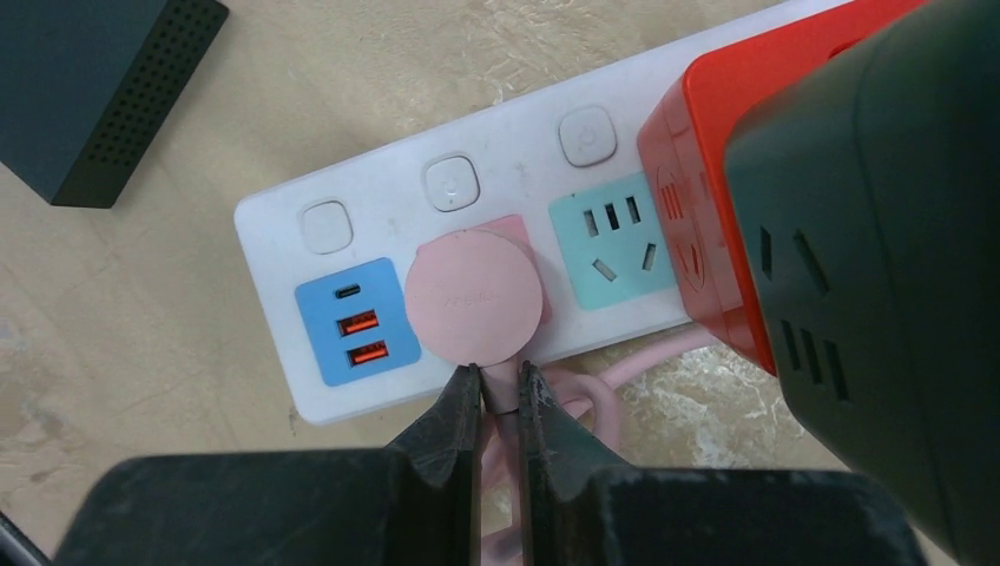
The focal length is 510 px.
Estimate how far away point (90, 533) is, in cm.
3.0
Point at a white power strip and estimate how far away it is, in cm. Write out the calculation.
Position in the image: (348, 218)
Edges: (531, 94), (618, 339)
Size in pixels = √((618 - 531)² + (339 - 94)²) = 260 px
True size ≈ 7.6 cm
Distance from the camera = focal length × true size / size in pixels = 510 × 7.6 / 260 = 14.9 cm
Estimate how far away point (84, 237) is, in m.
0.22
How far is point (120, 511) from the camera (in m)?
0.03
